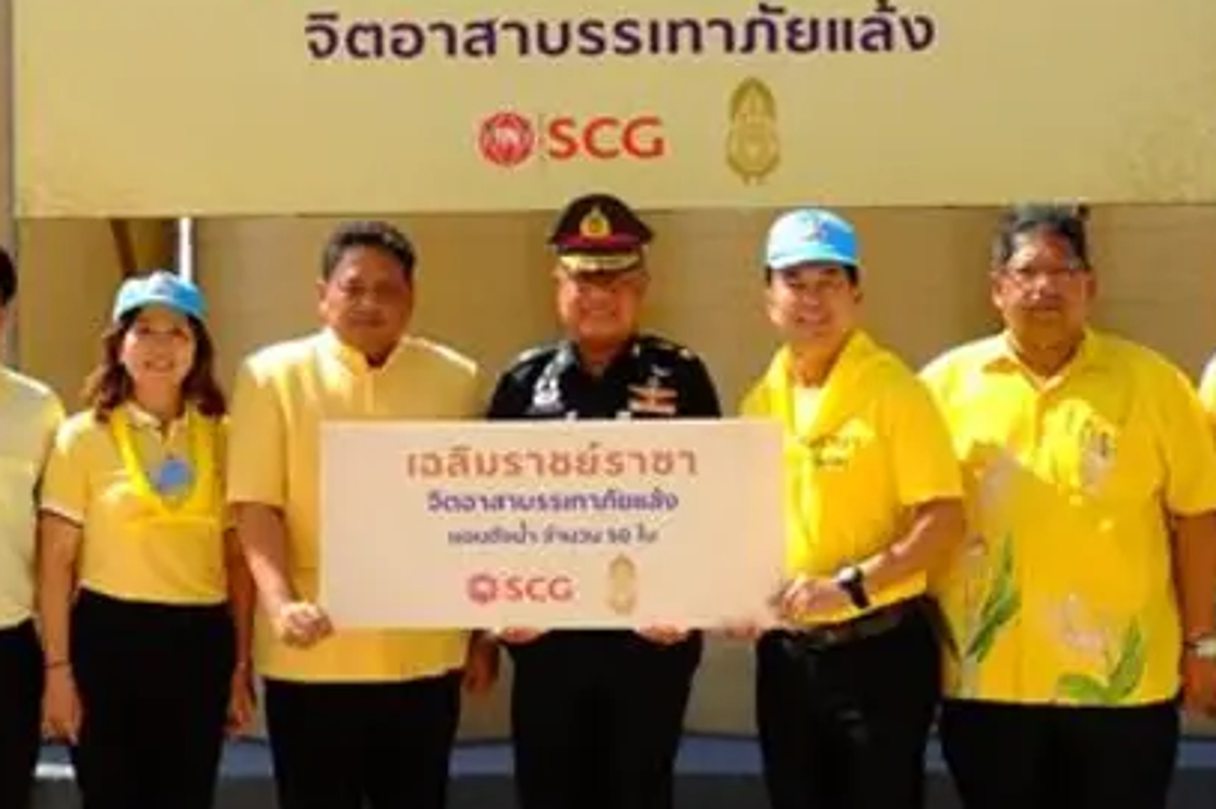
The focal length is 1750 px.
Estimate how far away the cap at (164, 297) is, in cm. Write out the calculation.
Opposite edges: (112, 303), (205, 301)
Physical size ≈ 18.8 cm
Size in the image = √((205 - 112)² + (303 - 301)²) = 93 px
Distance from the camera = focal length · physical size / size in the image = 1750 · 18.8 / 93 = 353.8 cm
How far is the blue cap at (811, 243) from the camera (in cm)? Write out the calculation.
Opposite edges: (764, 242), (858, 240)
Physical size ≈ 17.9 cm
Size in the image = √((858 - 764)² + (242 - 240)²) = 94 px
Distance from the camera = focal length · physical size / size in the image = 1750 · 17.9 / 94 = 333.2 cm
